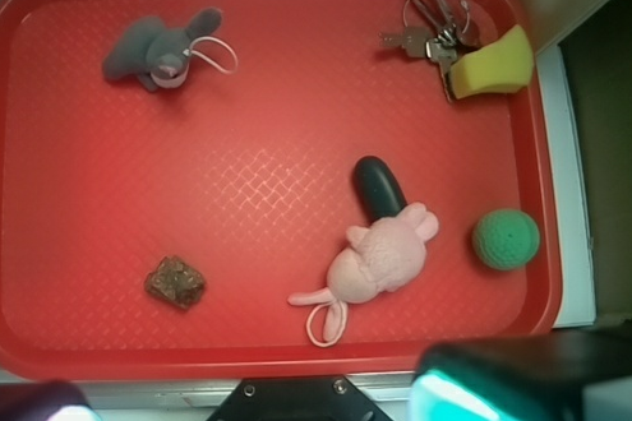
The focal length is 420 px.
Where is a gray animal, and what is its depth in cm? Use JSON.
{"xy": [156, 51], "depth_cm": 28.5}
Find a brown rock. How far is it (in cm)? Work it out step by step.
Position in the image: (174, 282)
Endpoints: (155, 269), (199, 300)
Size in pixels = √((199 − 155)² + (300 − 269)²) = 54 px
Actual size ≈ 3.6 cm
Distance from the camera = focal length × actual size ÷ size in pixels = 420 × 3.6 ÷ 54 = 28.0 cm
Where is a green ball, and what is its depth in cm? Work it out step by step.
Position in the image: (507, 237)
Endpoints: (471, 240), (540, 240)
Size in pixels = 540 − 471 = 69 px
Actual size ≈ 4.6 cm
Distance from the camera = focal length × actual size ÷ size in pixels = 420 × 4.6 ÷ 69 = 28.0 cm
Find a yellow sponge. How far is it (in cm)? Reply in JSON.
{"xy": [494, 64], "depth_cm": 27.1}
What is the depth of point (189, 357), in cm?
28.2
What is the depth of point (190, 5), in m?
0.308
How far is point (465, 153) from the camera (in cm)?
29.9
